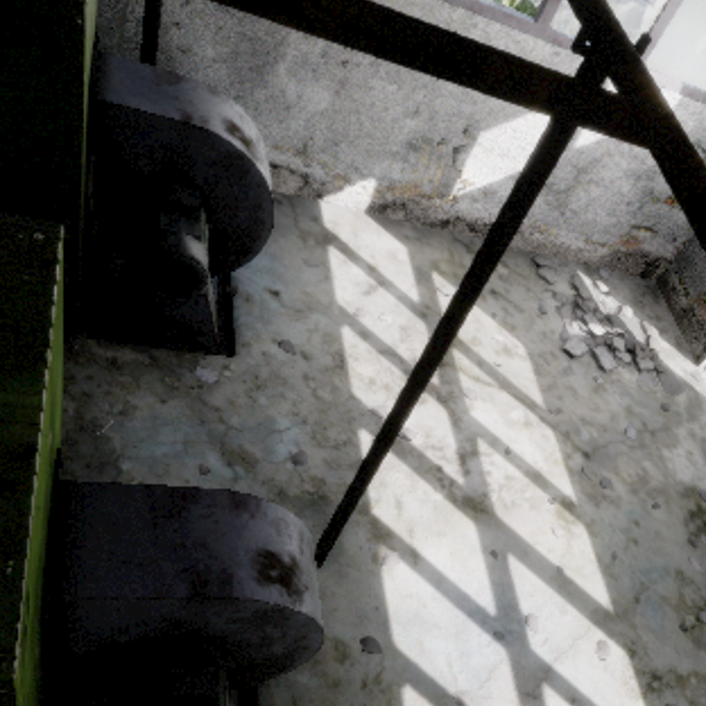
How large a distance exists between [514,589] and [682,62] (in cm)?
825

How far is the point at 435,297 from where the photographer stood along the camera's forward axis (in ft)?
29.8

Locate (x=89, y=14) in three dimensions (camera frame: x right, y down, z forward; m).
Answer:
(-1.60, -2.05, 5.33)

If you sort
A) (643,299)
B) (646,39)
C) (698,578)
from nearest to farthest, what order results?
1. (646,39)
2. (698,578)
3. (643,299)

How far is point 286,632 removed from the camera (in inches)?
161

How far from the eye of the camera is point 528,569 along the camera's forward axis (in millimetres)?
6675

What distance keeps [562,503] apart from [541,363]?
2.10 meters

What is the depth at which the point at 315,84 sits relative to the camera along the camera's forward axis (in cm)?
853

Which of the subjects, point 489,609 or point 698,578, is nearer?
point 489,609

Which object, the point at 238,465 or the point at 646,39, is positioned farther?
the point at 238,465

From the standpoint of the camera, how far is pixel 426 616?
6.01 meters

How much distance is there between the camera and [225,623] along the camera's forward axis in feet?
12.7

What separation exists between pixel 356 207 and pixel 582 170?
9.71ft

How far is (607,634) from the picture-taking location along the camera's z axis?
6410 millimetres

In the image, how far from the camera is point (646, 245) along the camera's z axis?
35.0ft

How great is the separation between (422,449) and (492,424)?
1027mm

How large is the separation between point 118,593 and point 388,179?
6.96 meters

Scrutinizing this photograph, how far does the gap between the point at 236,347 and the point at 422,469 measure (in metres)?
2.18

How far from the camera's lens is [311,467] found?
22.2 feet

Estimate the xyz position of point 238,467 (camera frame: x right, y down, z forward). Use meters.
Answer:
(-0.99, 1.04, 6.53)

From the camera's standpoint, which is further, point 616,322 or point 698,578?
point 616,322

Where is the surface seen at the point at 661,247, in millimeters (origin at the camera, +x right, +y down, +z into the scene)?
(4624, -1548, 10721)

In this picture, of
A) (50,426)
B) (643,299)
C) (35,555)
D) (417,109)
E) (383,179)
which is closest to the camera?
(35,555)
